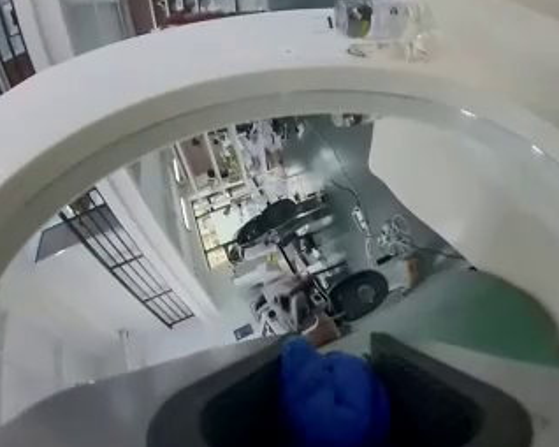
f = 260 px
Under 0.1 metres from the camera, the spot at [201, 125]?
Nope
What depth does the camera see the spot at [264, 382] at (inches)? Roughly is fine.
The depth is 3 inches.
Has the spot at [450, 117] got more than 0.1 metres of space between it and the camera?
Yep
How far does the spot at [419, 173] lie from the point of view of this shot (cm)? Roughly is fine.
Roughly 66 centimetres.
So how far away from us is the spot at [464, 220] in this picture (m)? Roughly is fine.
About 0.55 metres.
